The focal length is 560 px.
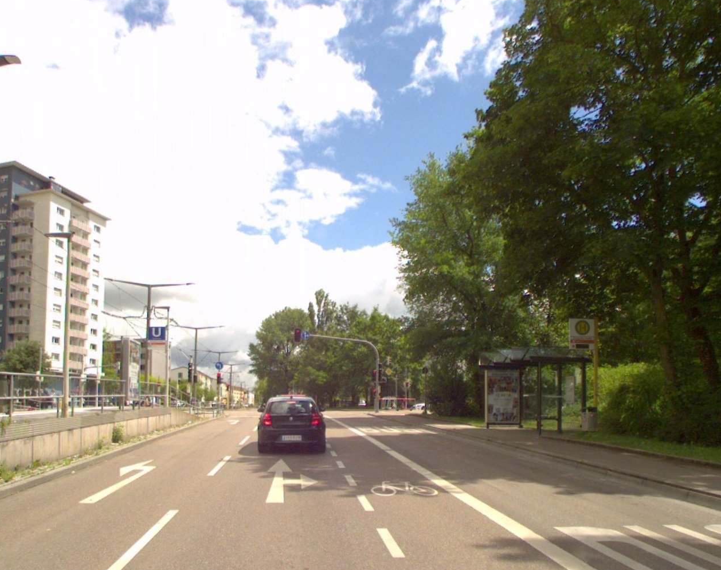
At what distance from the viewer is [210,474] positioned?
31.6 feet

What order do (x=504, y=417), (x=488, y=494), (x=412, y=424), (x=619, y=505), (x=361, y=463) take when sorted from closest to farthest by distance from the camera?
1. (x=619, y=505)
2. (x=488, y=494)
3. (x=361, y=463)
4. (x=504, y=417)
5. (x=412, y=424)

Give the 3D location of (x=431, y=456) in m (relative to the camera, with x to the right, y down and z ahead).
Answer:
(1.63, 3.94, 12.71)

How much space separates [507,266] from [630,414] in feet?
20.8

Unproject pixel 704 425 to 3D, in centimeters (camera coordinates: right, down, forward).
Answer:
(847, 354, 1461)

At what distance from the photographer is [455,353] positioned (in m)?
26.1

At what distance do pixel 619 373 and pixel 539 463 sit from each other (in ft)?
57.7

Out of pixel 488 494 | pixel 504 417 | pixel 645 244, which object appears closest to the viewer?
pixel 488 494

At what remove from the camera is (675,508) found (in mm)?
7246

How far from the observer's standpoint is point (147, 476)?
929cm

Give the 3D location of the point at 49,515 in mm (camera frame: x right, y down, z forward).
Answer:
(-3862, 2781, 6115)

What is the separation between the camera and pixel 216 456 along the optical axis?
12415 mm

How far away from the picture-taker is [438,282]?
27.8 m

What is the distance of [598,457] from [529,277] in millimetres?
7999

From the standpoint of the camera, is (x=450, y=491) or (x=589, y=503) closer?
(x=589, y=503)

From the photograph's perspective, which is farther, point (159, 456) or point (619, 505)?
point (159, 456)

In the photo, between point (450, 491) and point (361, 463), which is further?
point (361, 463)

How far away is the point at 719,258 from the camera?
16.4 m

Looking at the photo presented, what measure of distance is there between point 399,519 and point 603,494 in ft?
11.7

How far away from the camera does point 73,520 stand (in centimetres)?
592

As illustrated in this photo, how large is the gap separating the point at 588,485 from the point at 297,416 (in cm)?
651

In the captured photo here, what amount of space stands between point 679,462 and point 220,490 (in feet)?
27.8

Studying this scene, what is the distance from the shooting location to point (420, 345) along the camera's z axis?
2704 cm
